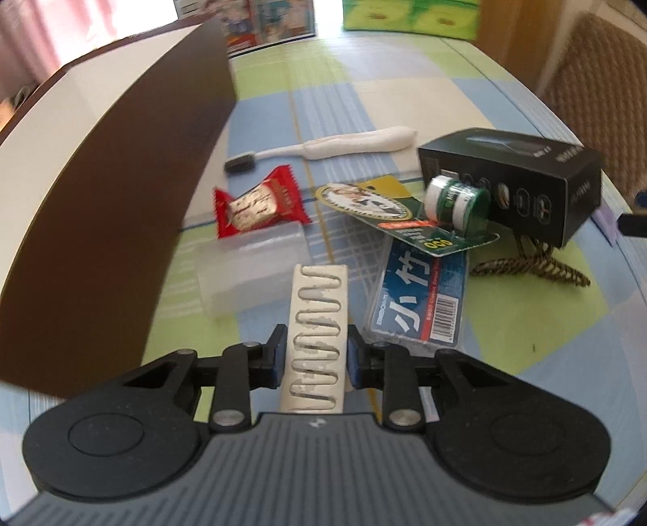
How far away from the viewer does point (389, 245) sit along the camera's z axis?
179mm

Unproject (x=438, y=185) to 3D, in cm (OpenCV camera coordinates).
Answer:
(7.6, -4.4, 17.5)

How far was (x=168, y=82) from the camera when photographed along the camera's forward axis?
0.573 ft

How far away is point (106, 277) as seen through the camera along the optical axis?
0.142 m

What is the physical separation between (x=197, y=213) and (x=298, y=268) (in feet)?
0.429

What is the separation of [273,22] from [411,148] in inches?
13.17

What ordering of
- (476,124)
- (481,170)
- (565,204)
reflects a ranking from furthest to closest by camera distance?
1. (476,124)
2. (481,170)
3. (565,204)

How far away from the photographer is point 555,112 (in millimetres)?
585

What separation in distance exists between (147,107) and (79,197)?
0.082 m

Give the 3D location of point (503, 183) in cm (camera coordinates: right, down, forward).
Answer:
(11.4, -4.4, 15.4)

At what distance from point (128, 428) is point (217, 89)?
0.302 metres

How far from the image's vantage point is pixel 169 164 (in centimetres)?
20.0

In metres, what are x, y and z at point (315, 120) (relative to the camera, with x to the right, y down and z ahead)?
(-0.001, -0.140, 0.289)

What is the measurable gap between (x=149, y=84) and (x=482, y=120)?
339mm

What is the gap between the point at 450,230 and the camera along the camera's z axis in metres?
0.172

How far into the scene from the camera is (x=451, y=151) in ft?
0.613

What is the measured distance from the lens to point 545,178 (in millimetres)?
124

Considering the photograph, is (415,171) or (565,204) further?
(415,171)

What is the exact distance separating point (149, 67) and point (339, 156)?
17.7 centimetres

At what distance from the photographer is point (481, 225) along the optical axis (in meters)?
0.170

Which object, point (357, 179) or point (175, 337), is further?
point (357, 179)

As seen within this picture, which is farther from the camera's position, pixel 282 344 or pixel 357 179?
pixel 357 179

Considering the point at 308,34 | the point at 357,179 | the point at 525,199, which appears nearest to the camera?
the point at 525,199
